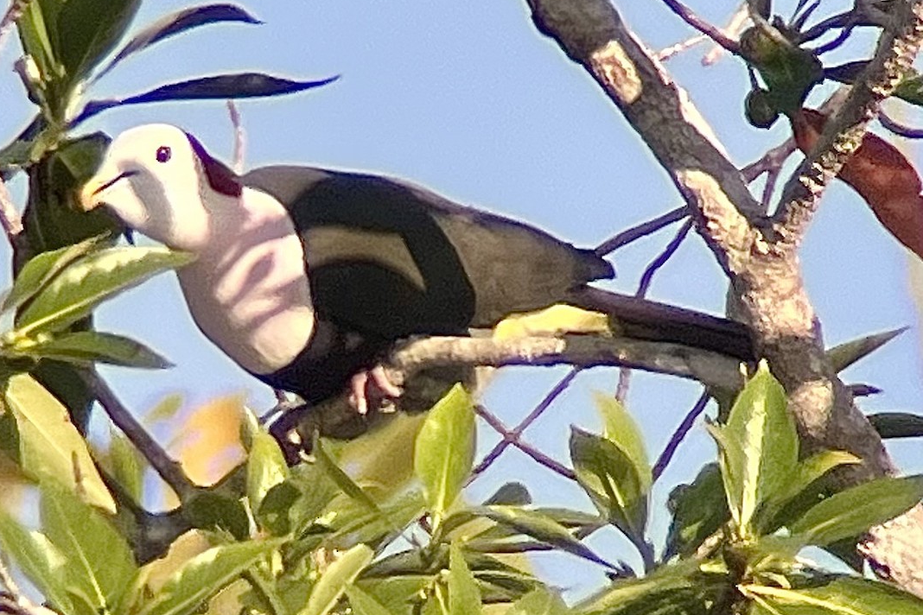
Input: What's the end-to-end length of the bird at pixel (352, 263)? Roughly is fine. Don't use digits.
Output: forty-three centimetres
Input: Judging by the image, how wide do you think the bird at pixel (352, 263) is? Roughly is fine. Don't use digits.
Output: fourteen centimetres
Input: Give an estimate of the distance between the bird at pixel (352, 263) and the green leaf at pixel (204, 91). Roughly is fine. Don't use digits.
Output: thirty-two centimetres
Input: In this picture, how far from the camera is the bird at pixel (352, 263)? Roughly is fine. Don't use digits.
Output: one hundred fifty-three centimetres
Input: How long is the green leaf at pixel (204, 91) in reality? Roughly is fine. Don't use digits.
Output: thirteen centimetres
Input: what is distance of the green leaf at pixel (204, 91) to the camera
Roughly is fine. Don't use digits.
Output: one hundred twenty-three centimetres
